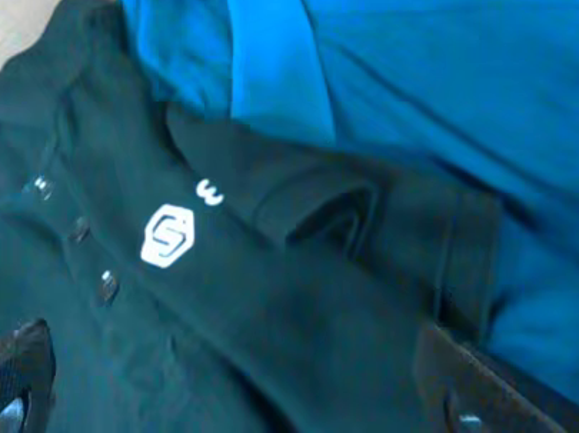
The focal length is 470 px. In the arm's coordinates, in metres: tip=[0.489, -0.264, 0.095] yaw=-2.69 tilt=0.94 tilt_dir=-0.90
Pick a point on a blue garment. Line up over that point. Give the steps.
Blue garment: pixel (509, 73)
Going straight down, the gripper lands at: (297, 368)
Gap right in the picture ≈ 0.093 m
Gap up in the picture ≈ 0.121 m
Picture right, in the arm's axes = (cos(yaw), sin(yaw)) = (cos(-2.69), sin(-2.69)) = (-0.900, -0.436)
Picture up, in the arm's axes = (-sin(yaw), cos(yaw)) = (0.436, -0.900)
Move = gap right · picture right + gap up · picture up = 0.093 · (-0.900, -0.436) + 0.121 · (0.436, -0.900) = (-0.031, -0.149) m
Target = tip + move = (0.489, -0.264) + (-0.031, -0.149) = (0.458, -0.413) m
Distance to move = √((-0.031)² + (-0.149)²) = 0.152 m
Lined up already (within 0.02 m)? 0.152 ≥ 0.02, so no
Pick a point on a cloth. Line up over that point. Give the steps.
Cloth: pixel (179, 237)
Going straight down, the gripper lands at: (297, 368)
Gap right in the picture ≈ -0.044 m
Gap up in the picture ≈ 0.047 m
Picture right, in the arm's axes = (cos(yaw), sin(yaw)) = (cos(-2.69), sin(-2.69)) = (-0.900, -0.436)
Picture up, in the arm's axes = (-sin(yaw), cos(yaw)) = (0.436, -0.900)
Move = gap right · picture right + gap up · picture up = -0.044 · (-0.900, -0.436) + 0.047 · (0.436, -0.900) = (0.060, -0.023) m
Target = tip + move = (0.489, -0.264) + (0.060, -0.023) = (0.549, -0.287) m
Distance to move = √(0.060² + (-0.023)²) = 0.064 m
Lined up already (within 0.02 m)? 0.064 ≥ 0.02, so no
